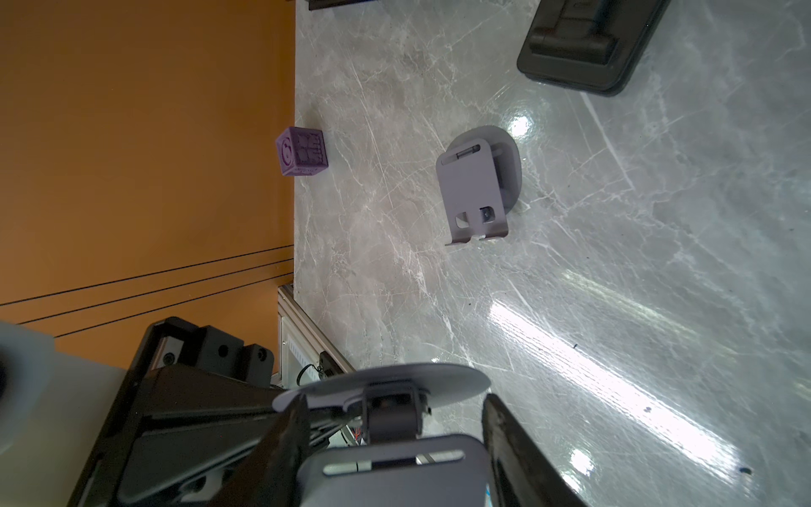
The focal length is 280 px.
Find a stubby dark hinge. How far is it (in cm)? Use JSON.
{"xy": [393, 417], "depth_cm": 9.3}
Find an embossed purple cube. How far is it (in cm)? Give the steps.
Pixel: (303, 151)
Endpoints: (278, 155), (325, 147)
Size in pixels = √((325 - 278)² + (155 - 147)²) = 48 px
Physical size ≈ 7.4 cm
Depth = focal length × physical size / size in pixels = 280 × 7.4 / 48 = 43.2 cm
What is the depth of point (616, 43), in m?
0.17
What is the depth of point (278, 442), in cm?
6.9
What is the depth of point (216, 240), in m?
0.57
